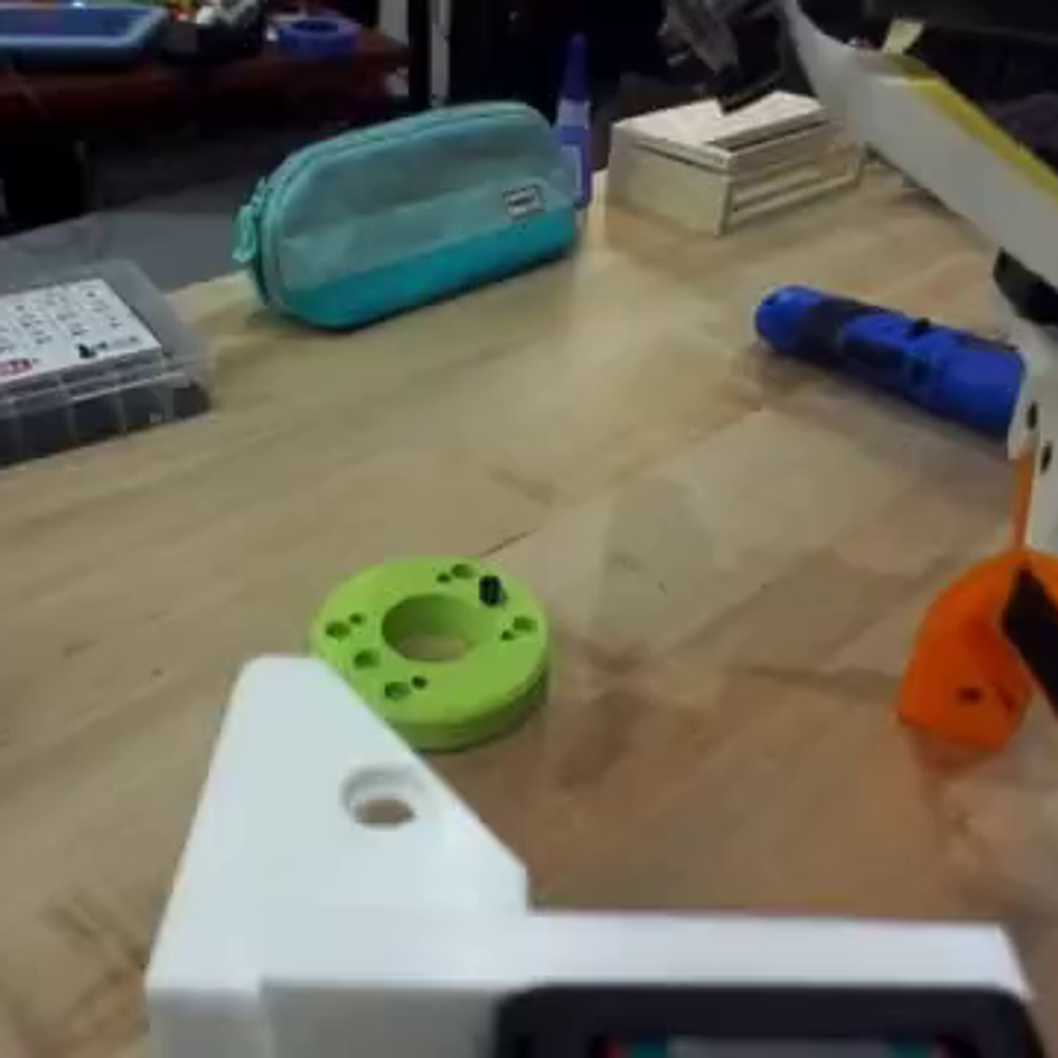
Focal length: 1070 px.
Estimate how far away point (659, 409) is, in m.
0.571
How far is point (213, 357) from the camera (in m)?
0.540
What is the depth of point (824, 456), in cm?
54.2
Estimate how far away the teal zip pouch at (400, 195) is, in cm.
60.6
